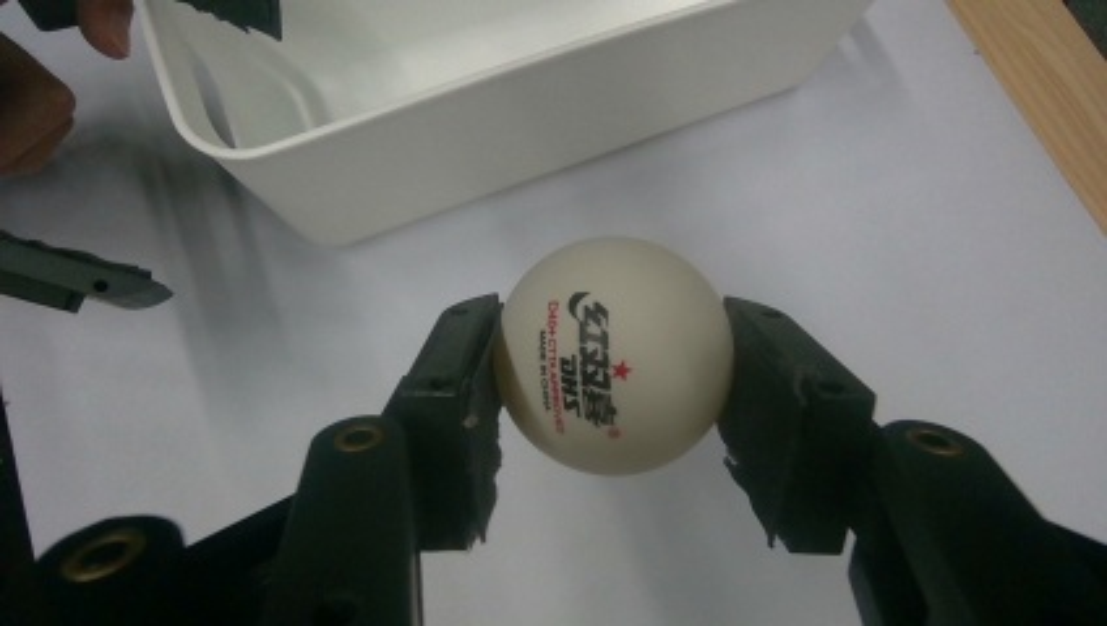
the ping-pong ball seen at (612, 358) width estimate	38 mm
depth of the ping-pong ball seen at (612, 358)	81 mm
